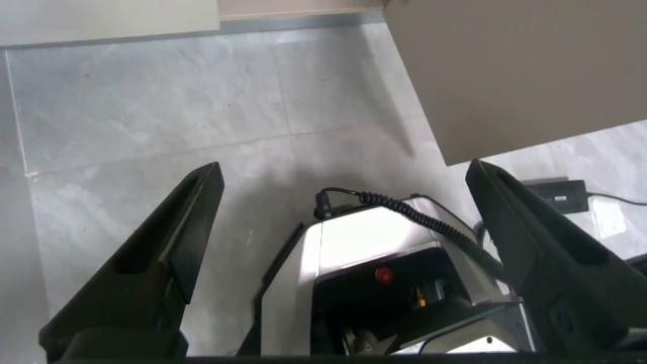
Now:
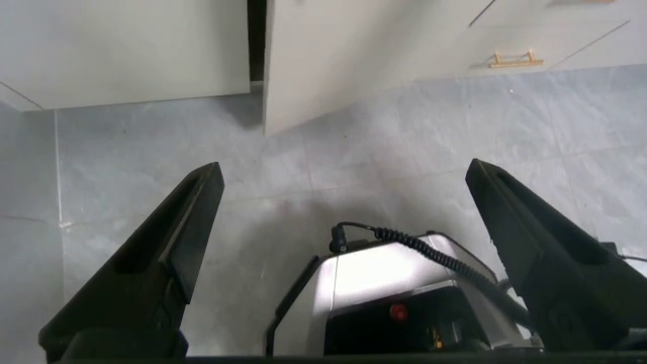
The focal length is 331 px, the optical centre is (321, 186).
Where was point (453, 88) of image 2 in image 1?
hidden
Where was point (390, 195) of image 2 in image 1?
[370, 139]
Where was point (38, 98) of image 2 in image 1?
out of view
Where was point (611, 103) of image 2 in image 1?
hidden
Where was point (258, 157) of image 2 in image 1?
[233, 101]
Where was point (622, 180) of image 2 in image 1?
hidden
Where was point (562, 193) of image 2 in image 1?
hidden
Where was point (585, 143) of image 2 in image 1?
hidden
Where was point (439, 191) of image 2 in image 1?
[418, 134]
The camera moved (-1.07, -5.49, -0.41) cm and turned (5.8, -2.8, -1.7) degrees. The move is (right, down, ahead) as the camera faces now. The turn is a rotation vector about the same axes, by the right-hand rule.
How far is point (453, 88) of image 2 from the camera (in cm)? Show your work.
Match in image 1: hidden, so can't triangulate
Estimated depth ≈ 93.5 cm
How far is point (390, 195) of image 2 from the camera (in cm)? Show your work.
Match in image 1: (370, 139)
Lens distortion: small
Corrected for the turn = (370, 139) rotated by (-5.8, 2.8, 1.7) degrees = (387, 174)
Parallax in y = 174 − 195 = -21 px
Pixels from centre = 174 − 186 = -12 px
Depth = (focal length × move down − pixels from centre × move ahead) ÷ parallax = (331 × (-5.49) − (-12) × (-0.41)) ÷ (-21) = (-1817.19 − 4.92) ÷ (-21) = -1822.11 ÷ (-21) = 86.8 cm
